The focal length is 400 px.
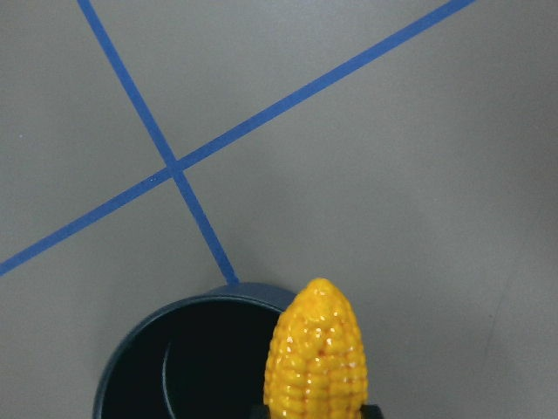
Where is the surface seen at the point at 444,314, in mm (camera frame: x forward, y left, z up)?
(310, -127, -82)

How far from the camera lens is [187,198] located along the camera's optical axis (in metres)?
0.339

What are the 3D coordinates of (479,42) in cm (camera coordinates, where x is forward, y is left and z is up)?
(31.0, -15.4, 12.8)

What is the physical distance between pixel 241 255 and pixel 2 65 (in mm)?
280

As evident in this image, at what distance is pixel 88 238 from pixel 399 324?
271 mm

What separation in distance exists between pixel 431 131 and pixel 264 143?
13.2 centimetres

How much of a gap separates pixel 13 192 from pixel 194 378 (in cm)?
23.2

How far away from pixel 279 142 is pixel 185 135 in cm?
8.1

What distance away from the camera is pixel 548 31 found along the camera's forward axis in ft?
0.994

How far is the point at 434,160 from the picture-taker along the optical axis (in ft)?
1.026

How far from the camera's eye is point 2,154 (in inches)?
14.32

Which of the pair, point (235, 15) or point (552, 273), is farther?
point (235, 15)

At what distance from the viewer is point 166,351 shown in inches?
12.92

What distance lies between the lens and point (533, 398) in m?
0.300

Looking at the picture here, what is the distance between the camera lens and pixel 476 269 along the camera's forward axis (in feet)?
1.008

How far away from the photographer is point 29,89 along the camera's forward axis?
0.361 m

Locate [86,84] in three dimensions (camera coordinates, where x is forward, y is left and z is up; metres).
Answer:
(0.353, 0.169, 0.109)

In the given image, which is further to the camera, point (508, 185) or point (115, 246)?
point (115, 246)

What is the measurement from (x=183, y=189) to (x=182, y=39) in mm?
128

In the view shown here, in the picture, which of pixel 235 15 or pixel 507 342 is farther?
pixel 235 15

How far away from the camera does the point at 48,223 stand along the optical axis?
35.6cm
